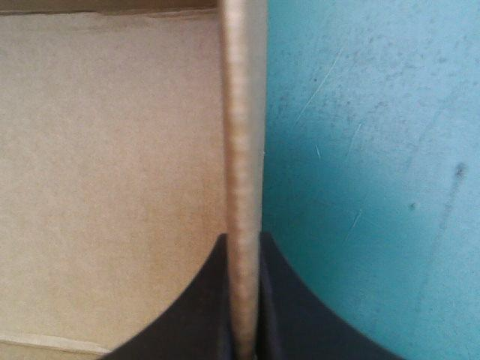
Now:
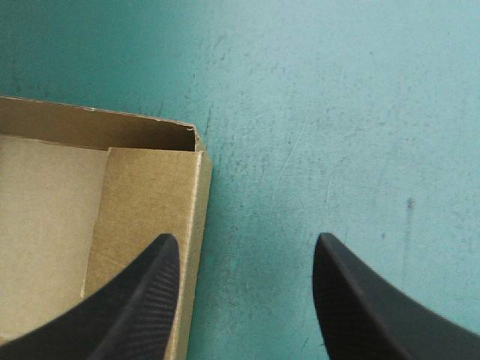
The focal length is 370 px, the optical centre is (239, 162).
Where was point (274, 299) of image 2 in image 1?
hidden
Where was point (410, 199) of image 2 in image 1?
[461, 165]
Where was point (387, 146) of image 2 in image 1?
[444, 92]
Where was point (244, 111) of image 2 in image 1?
[268, 39]
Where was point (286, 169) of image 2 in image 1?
[305, 110]
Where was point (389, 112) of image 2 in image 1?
[457, 45]
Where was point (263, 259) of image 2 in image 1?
[265, 207]
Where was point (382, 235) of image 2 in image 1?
[412, 205]
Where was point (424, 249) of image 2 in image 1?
[467, 232]
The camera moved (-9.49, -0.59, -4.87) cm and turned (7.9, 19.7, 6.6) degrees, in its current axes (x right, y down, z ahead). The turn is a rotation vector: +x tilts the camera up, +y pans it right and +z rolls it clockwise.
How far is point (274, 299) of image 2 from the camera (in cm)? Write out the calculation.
Same point in image 1: hidden, so can't triangulate
Depth ≈ 32.4 cm
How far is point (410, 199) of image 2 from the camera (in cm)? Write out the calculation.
Same point in image 1: (461, 165)
Lens distortion: small
Without the rotation = (461, 165) rotated by (-7.9, -19.7, -6.6) degrees = (315, 197)
Parallax in x = 315 − 410 = -95 px
Pixels from centre = 315 − 239 = 76 px
Depth = (focal length × move right − pixels from centre × move ahead) ÷ parallax = (370 × (-9.49) − 76 × (-4.87)) ÷ (-95) = (-3511.3 − (-370.12)) ÷ (-95) = -3141.18 ÷ (-95) = 33.1 cm
